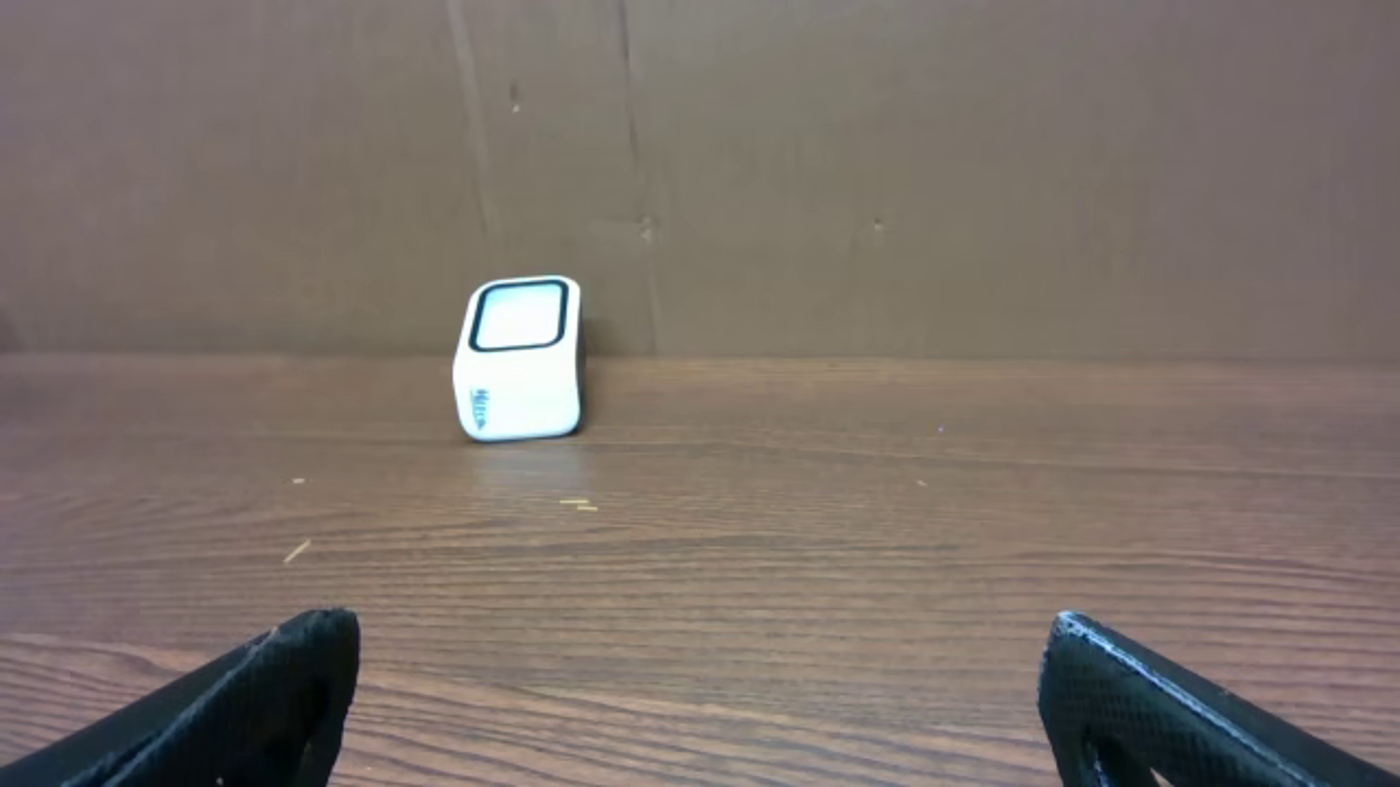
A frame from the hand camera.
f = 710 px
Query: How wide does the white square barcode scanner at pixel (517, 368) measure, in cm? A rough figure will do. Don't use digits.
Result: nine centimetres
